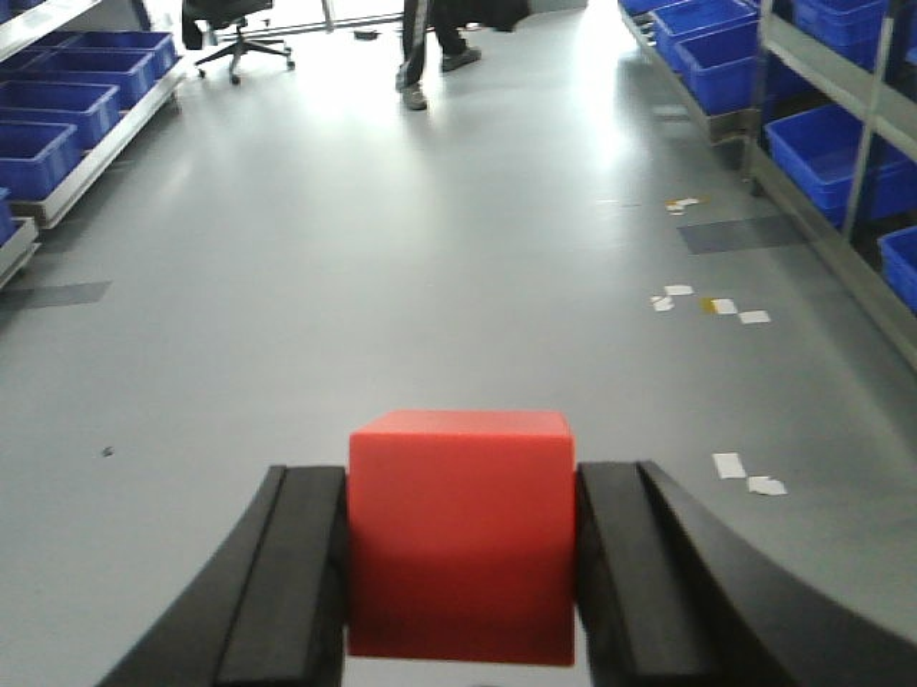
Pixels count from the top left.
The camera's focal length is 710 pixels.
In terms of depth, which comes first from the camera: the deep blue crate at pixel column 817, row 142 or the red cube? The red cube
How wide does the hand have to open to take the red cube? 1.3 inches
